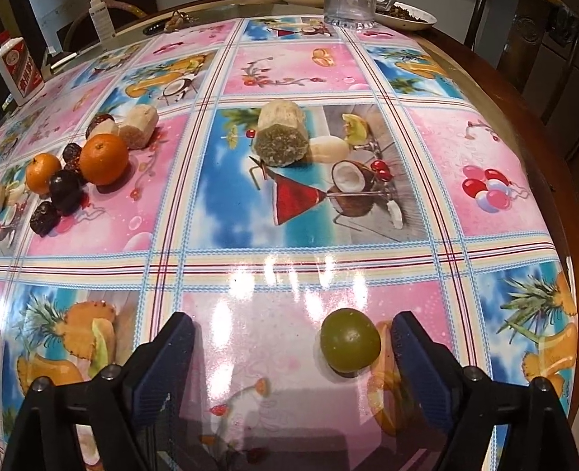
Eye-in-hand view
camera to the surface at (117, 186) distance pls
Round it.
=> Somewhere near 6 inches.
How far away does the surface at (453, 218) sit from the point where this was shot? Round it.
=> 5 inches, roughly.
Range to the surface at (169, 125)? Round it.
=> Looks like 8 inches.
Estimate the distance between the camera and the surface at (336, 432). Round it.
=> Its depth is about 4 inches.
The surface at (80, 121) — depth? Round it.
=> That's 9 inches.
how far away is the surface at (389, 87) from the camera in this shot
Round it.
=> Depth: 8 inches.
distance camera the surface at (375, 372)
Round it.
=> It's 4 inches away.
